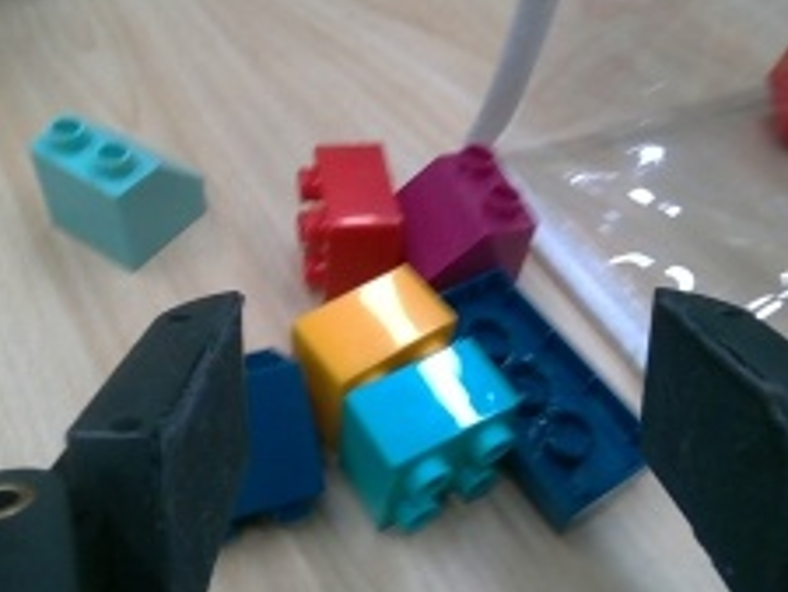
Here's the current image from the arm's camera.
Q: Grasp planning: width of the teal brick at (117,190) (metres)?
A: 0.043
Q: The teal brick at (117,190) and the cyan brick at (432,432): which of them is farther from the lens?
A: teal brick
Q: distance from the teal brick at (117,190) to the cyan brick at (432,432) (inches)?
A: 4.0
